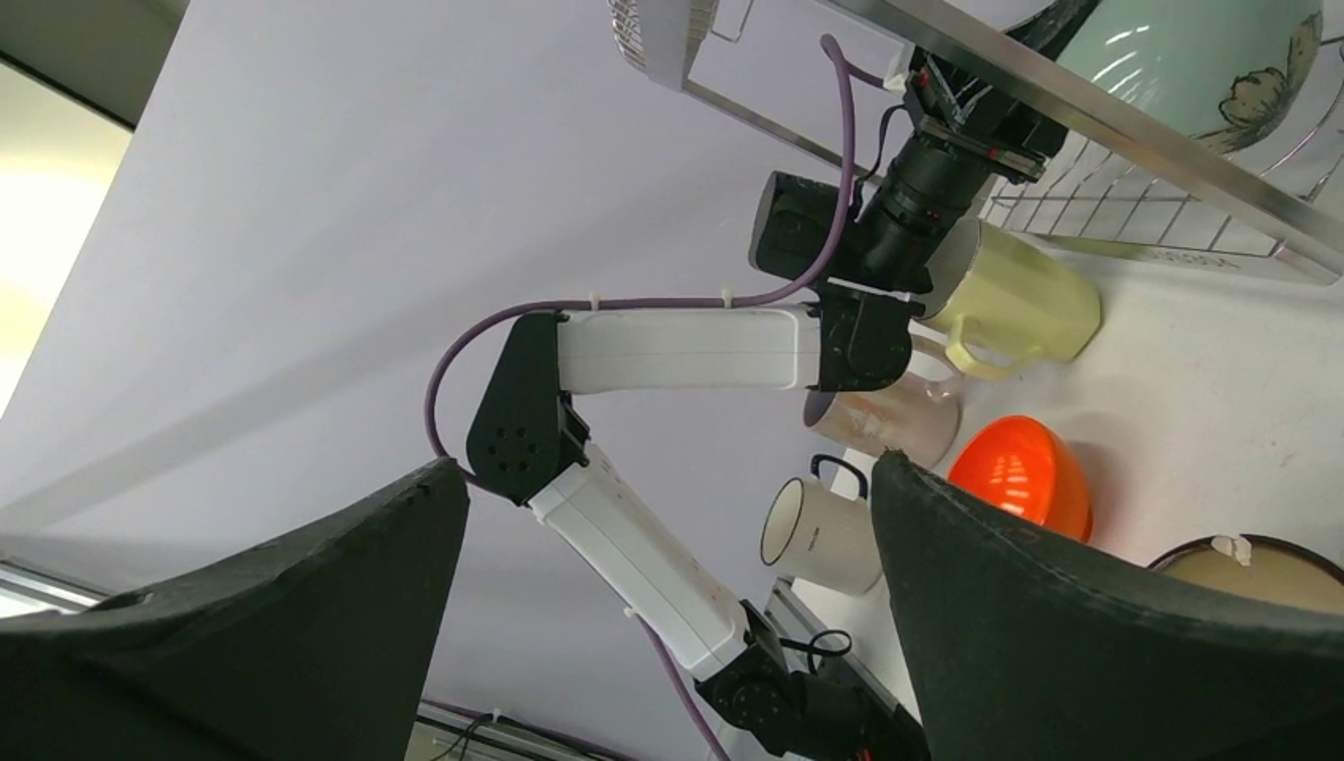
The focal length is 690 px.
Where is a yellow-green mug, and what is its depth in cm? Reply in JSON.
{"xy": [1015, 308], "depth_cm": 45.5}
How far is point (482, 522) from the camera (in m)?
0.81
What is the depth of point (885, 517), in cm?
13.8
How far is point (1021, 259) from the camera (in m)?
0.45
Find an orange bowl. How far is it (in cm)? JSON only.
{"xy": [1015, 468], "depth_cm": 44.2}
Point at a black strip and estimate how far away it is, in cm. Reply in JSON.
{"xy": [43, 80], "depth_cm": 181.1}
